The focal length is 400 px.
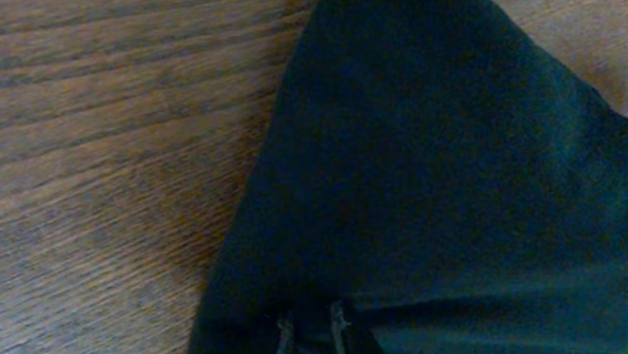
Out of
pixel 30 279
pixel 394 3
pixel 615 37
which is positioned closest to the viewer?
pixel 30 279

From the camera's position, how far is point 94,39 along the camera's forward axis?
8.5cm

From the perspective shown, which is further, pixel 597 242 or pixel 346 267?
pixel 597 242

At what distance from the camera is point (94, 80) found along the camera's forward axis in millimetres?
86

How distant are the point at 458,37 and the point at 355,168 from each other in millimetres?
49

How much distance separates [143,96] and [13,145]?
1.10 inches

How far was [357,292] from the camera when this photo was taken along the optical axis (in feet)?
0.38

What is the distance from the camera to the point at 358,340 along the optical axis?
0.07 m

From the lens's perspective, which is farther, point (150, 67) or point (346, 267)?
point (346, 267)

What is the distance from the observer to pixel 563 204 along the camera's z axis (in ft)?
0.48

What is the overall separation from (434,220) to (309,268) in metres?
0.04

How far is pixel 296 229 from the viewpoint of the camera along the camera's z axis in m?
0.11

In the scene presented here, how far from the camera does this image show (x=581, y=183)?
0.15 m

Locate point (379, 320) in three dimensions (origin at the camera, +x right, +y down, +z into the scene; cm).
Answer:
(2.0, 4.5, 12.2)

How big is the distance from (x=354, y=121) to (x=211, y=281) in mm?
56

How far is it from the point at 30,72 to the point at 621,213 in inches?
8.10

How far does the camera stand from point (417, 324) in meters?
0.13

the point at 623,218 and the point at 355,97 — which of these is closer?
the point at 355,97

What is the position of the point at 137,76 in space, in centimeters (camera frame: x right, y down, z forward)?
(-4.0, -2.3, 9.0)

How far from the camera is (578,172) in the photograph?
0.15 meters

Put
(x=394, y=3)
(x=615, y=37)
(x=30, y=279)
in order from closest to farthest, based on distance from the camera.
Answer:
1. (x=30, y=279)
2. (x=394, y=3)
3. (x=615, y=37)

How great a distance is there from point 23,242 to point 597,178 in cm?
18.7

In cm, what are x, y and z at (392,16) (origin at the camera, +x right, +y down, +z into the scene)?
(2.2, -4.4, 10.7)
